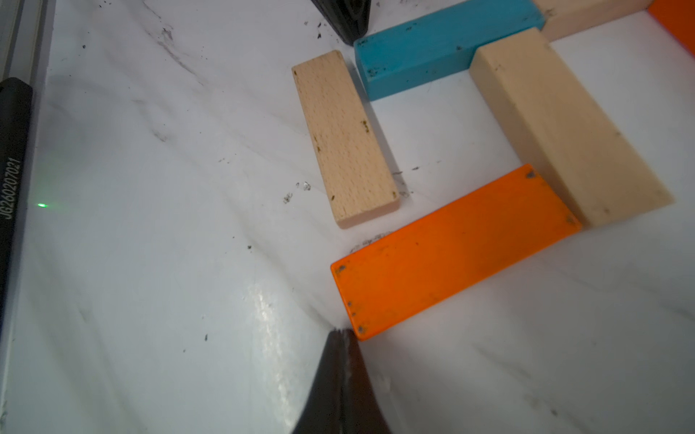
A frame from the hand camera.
max dimension of the orange block at [512, 217] - 9 cm
the teal bar at [425, 49] observed depth - 12 cm
distance the teal bar at [425, 49] to the orange block at [512, 217] - 9 cm
